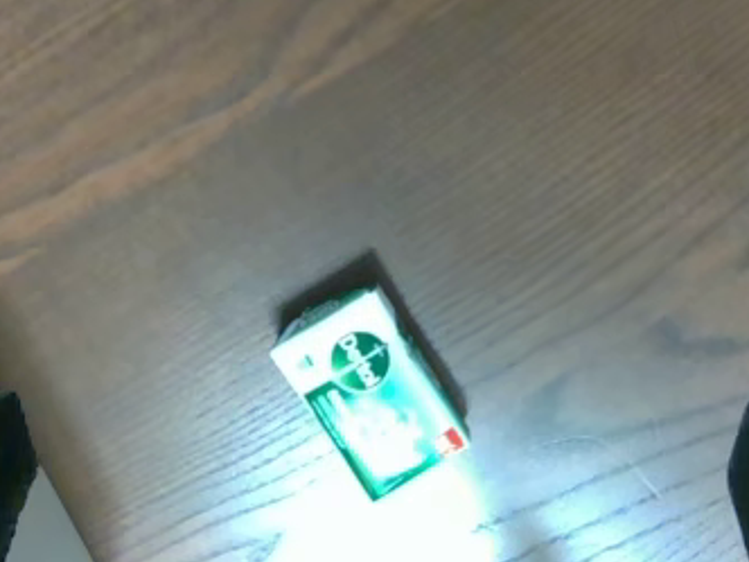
[request] how wide would u say the green packet at pixel (x=348, y=359) is
[reply] Roughly 5 centimetres.
[request] Distance of the green packet at pixel (x=348, y=359) from the lens?
[reply] It's about 33 centimetres away.
[request] How long is the green packet at pixel (x=348, y=359) from one end to the other?
[reply] Probably 9 centimetres.
